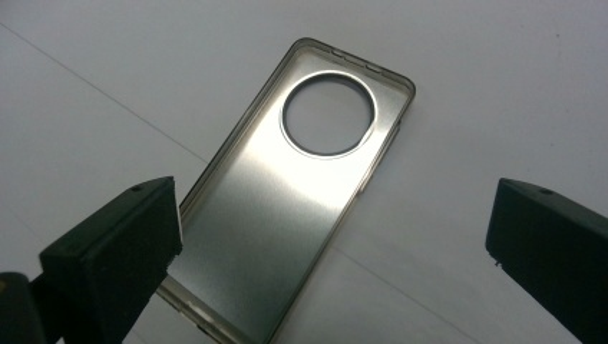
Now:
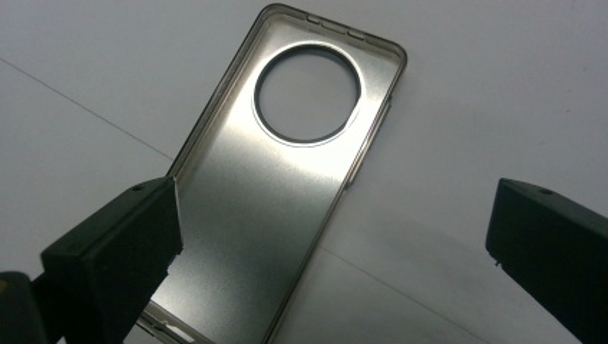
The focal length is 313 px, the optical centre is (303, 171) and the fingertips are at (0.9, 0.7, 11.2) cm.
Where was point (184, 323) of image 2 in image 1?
[205, 304]
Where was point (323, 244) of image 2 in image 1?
[334, 243]
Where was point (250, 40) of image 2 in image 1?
[282, 67]
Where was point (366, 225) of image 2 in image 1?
[373, 230]
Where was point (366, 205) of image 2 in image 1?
[374, 212]
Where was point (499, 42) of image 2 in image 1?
[496, 83]
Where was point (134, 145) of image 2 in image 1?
[173, 148]
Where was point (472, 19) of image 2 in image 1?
[474, 62]
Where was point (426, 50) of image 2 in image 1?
[433, 85]
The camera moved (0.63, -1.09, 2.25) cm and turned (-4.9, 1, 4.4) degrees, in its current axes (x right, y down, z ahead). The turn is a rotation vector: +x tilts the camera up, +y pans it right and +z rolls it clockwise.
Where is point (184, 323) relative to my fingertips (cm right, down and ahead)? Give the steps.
Match in image 1: (205, 304)
Lens distortion: small
With the camera's turn undone = (205, 304) rotated by (4.9, -1, -4.4) degrees = (212, 281)
Shift in y = 281 - 323 = -42 px
Pixels from centre = 281 - 171 = 110 px
Depth = (focal length · move down - pixels from centre · move ahead) / shift = (313 · (-1.09) - 110 · 2.25) / (-42) = (-341.17 - 247.5) / (-42) = -588.67 / (-42) = 14.0 cm
Right of the camera = (x - centre x) · depth / focal length = (184 - 303) · 14.0 / 313 = -5.3 cm
Down from the camera = (y - centre y) · depth / focal length = (323 - 171) · 14.0 / 313 = 6.8 cm
From the fingertips = (right, down, depth) - fingertips = (-5.3, 6.8, 14.0) - (0.9, 0.7, 11.2) = (-6.2, 6.1, 2.8) cm
Between the fingers? no
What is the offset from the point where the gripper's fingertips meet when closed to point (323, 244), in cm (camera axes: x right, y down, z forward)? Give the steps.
Match in image 1: (334, 243)
Lens distortion: small
With the camera's turn undone = (334, 243) rotated by (4.9, -1, -4.4) degrees = (332, 213)
Shift in y = 213 - 244 = -31 px
Pixels from centre = 213 - 171 = 42 px
Depth = (focal length · move down - pixels from centre · move ahead) / shift = (313 · (-1.09) - 42 · 2.25) / (-31) = (-341.17 - 94.5) / (-31) = -435.67 / (-31) = 14.1 cm
Right of the camera = (x - centre x) · depth / focal length = (323 - 303) · 14.1 / 313 = 0.9 cm
Down from the camera = (y - centre y) · depth / focal length = (244 - 171) · 14.1 / 313 = 3.3 cm
From the fingertips = (right, down, depth) - fingertips = (0.9, 3.3, 14.1) - (0.9, 0.7, 11.2) = (0.0, 2.6, 2.9) cm
Between the fingers? no
